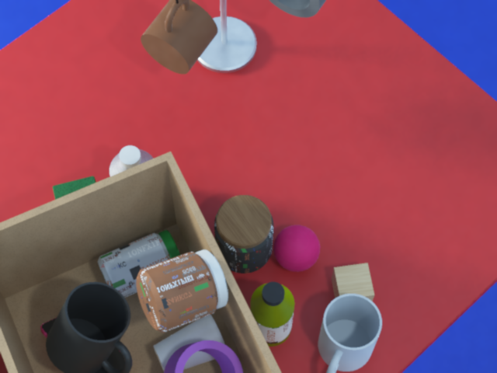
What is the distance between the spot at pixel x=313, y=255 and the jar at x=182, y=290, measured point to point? Best guess: 0.28 m.
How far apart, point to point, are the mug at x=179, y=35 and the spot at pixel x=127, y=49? About 0.27 m.
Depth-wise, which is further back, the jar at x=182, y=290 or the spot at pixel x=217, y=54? The spot at pixel x=217, y=54 is further away.
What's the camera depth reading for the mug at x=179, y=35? It's about 1.43 m away.
